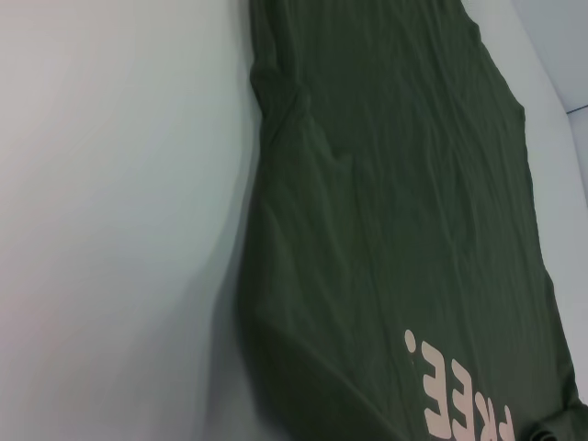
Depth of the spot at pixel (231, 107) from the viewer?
Approximately 25.4 cm
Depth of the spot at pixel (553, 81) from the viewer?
Approximately 110.5 cm
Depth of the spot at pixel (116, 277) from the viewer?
Approximately 17.9 cm
